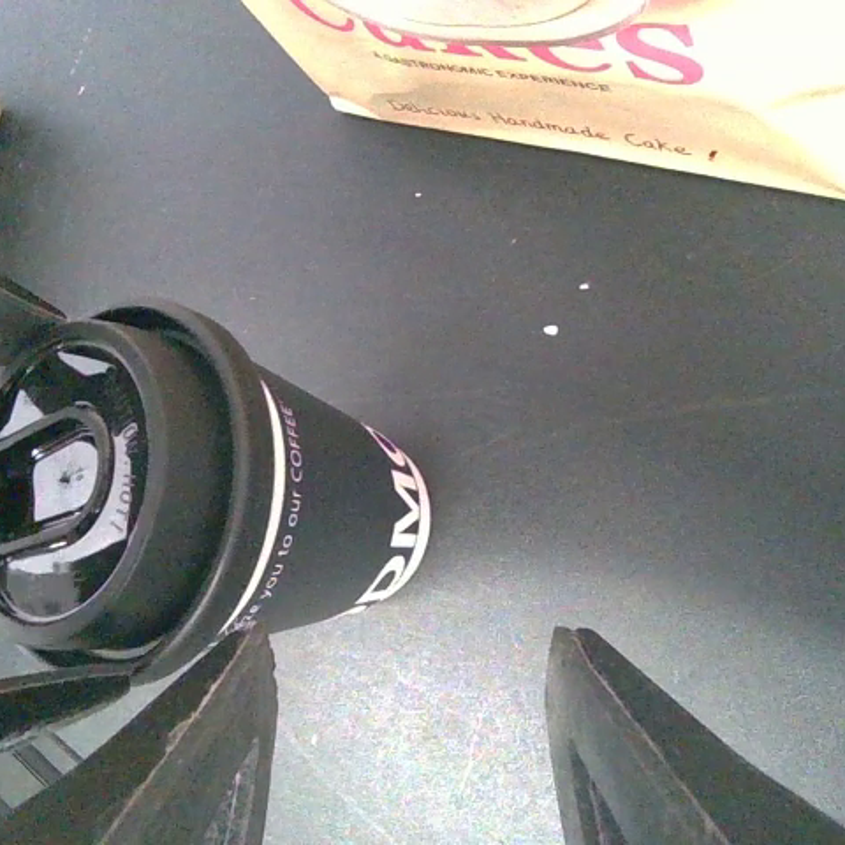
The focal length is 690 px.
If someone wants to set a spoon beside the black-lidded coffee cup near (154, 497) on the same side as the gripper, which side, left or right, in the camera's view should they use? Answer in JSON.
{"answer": "right"}

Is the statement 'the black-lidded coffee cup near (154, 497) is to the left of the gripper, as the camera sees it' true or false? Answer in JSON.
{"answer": "true"}

